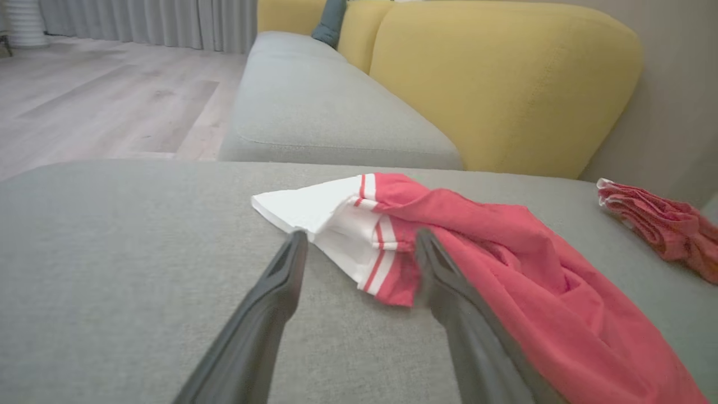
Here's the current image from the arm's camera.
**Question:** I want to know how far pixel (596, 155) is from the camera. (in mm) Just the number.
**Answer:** 704

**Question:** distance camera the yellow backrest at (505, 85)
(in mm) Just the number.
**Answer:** 611

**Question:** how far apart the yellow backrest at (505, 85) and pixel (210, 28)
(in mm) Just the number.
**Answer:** 3456

